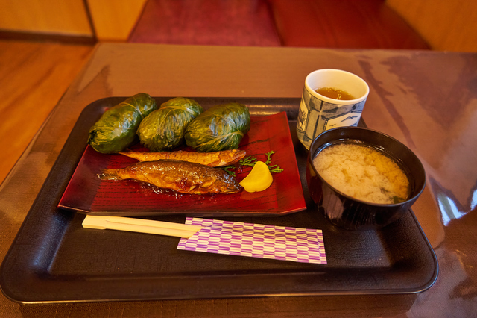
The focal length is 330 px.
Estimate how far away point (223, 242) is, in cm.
27.7
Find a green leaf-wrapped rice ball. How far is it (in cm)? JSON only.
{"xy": [121, 124], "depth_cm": 35.0}
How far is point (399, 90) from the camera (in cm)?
48.9
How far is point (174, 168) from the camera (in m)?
0.32
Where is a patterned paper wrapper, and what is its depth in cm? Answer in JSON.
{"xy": [256, 241], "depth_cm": 27.9}
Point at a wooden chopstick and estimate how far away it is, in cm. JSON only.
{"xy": [139, 225], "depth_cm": 28.6}
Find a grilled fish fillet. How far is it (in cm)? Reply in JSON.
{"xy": [177, 176], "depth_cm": 32.0}
